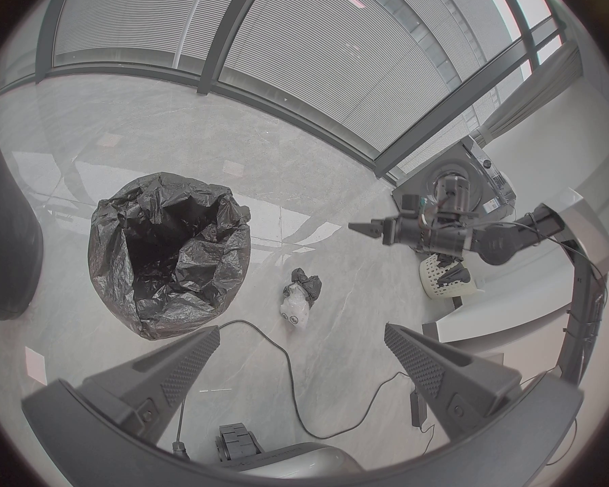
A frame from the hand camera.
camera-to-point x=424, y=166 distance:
1325 mm
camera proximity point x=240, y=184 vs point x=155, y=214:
point x=155, y=214
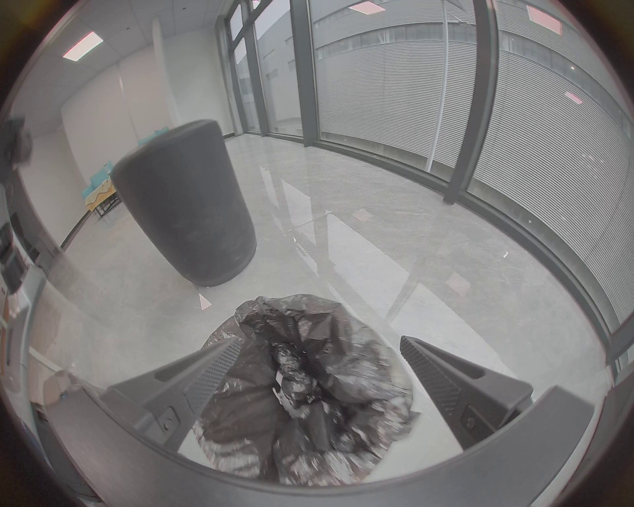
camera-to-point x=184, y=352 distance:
376 mm
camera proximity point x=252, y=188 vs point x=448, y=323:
point x=448, y=323
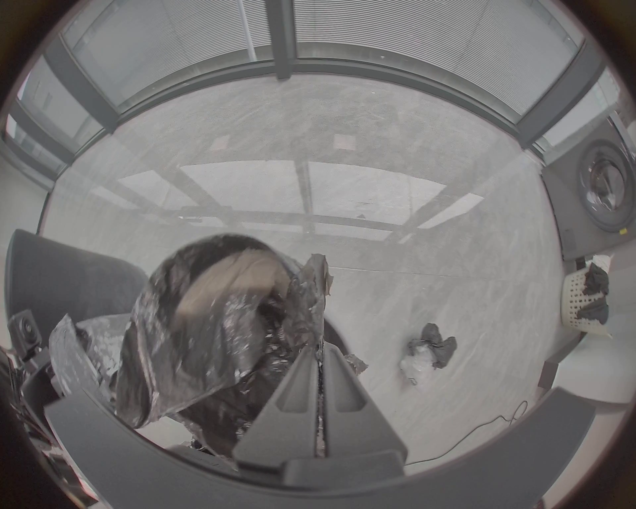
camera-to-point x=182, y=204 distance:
454 mm
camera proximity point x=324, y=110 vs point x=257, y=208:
point x=257, y=208
